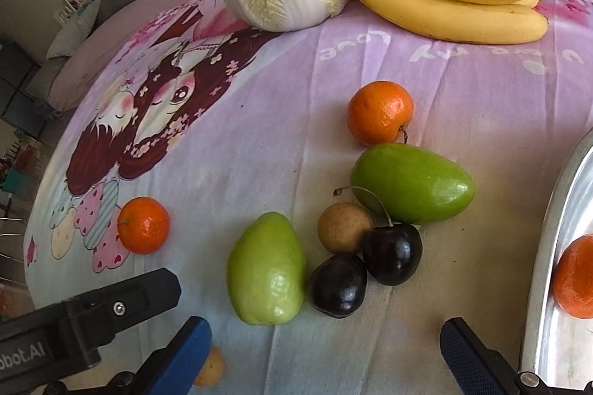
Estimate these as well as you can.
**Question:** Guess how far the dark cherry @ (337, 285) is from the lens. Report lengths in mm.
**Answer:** Roughly 114 mm from the viewpoint.

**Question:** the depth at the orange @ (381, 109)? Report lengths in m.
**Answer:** Approximately 0.125 m.

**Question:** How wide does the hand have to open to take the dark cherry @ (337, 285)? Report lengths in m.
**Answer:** Roughly 0.025 m.

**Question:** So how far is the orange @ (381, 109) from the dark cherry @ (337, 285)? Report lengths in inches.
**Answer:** That's roughly 3.3 in.

